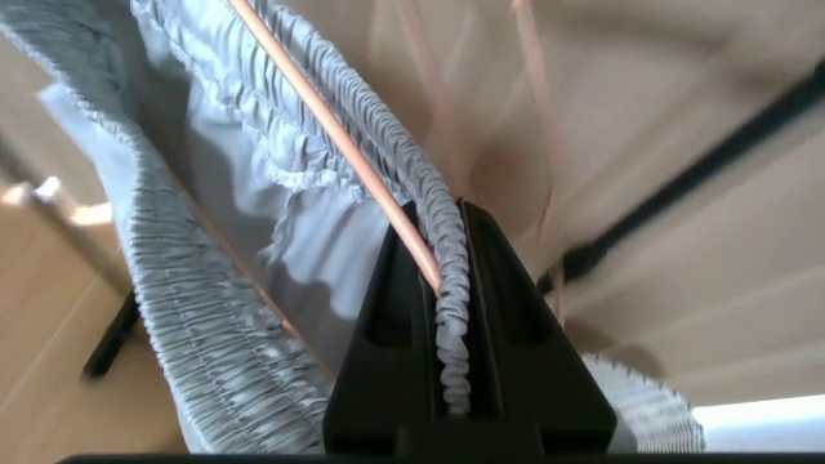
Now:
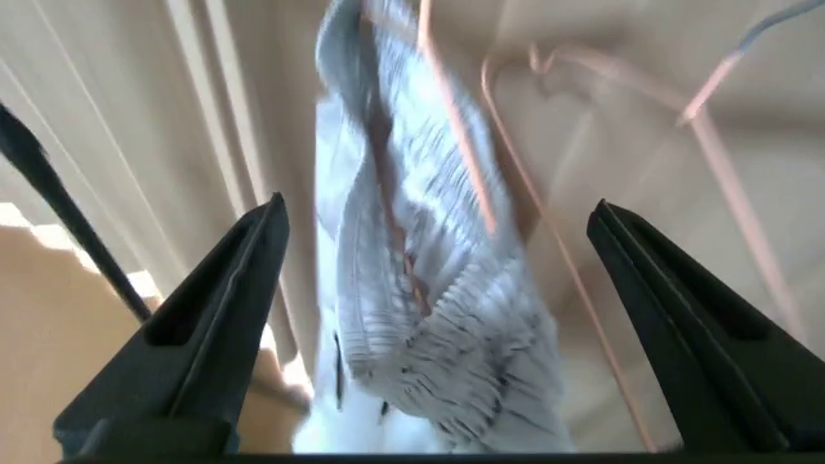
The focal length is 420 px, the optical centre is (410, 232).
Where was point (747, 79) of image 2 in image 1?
out of view
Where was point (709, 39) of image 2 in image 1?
out of view
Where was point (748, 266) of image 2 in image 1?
[602, 154]
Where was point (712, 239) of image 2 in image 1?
[575, 131]
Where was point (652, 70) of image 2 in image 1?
out of view
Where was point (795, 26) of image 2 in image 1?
out of view
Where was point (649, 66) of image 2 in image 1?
out of view
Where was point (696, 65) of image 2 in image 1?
out of view
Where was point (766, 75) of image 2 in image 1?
out of view
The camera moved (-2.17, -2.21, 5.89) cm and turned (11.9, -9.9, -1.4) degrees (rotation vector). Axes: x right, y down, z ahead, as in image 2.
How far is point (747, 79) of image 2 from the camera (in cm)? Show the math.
In image 1: out of view, so can't triangulate
Depth: about 34.0 cm
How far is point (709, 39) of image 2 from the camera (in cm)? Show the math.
In image 1: out of view, so can't triangulate
Depth: about 32.9 cm
